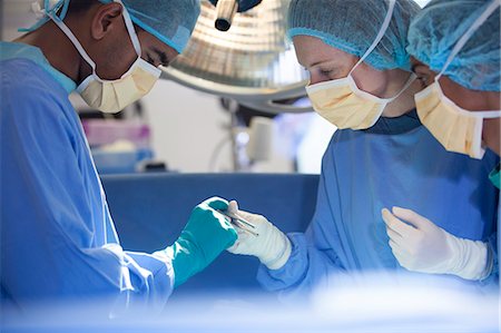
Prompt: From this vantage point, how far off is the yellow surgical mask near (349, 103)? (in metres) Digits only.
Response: 1.99

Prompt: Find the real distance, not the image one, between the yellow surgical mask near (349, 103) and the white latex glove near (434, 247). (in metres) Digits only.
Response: 0.37

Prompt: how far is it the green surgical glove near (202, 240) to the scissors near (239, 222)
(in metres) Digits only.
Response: 0.14

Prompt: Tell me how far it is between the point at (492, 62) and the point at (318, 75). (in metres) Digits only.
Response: 0.45

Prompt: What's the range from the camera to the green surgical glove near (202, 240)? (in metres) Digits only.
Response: 1.94

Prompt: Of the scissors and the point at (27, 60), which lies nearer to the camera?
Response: point at (27, 60)

